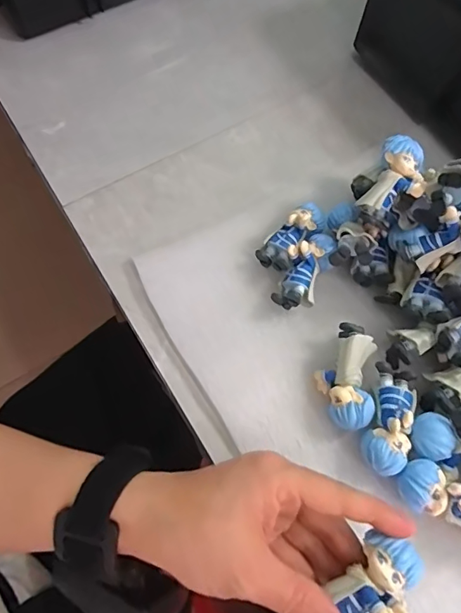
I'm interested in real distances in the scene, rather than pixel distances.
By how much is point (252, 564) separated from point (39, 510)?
0.406ft

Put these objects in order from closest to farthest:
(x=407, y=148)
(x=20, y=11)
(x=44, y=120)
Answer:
(x=407, y=148), (x=44, y=120), (x=20, y=11)

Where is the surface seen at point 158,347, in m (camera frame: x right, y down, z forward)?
(-0.050, 0.023, 0.332)

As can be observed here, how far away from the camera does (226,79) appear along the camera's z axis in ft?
1.378

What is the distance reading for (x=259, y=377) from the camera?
323mm

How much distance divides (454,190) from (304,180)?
5.05 inches

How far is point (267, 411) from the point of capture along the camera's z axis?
0.318 metres

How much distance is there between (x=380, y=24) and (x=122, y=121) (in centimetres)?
26.8

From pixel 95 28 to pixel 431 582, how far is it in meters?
0.546

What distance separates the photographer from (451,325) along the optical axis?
0.299 meters

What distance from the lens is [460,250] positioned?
290 mm

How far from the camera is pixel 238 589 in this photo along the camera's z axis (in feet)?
0.774

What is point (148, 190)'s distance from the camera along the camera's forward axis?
38.1 centimetres

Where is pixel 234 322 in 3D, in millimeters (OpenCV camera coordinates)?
(4, 6, 336)

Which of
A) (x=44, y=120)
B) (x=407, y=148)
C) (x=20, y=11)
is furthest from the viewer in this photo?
(x=20, y=11)

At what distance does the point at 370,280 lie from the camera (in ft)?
1.121

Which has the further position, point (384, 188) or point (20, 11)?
point (20, 11)

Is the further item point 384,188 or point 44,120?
point 44,120

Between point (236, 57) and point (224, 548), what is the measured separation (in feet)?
1.341

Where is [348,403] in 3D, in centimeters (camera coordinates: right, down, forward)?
(7.3, 5.4, 29.5)

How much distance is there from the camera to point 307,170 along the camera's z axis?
1.260ft

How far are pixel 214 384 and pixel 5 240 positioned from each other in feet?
5.317
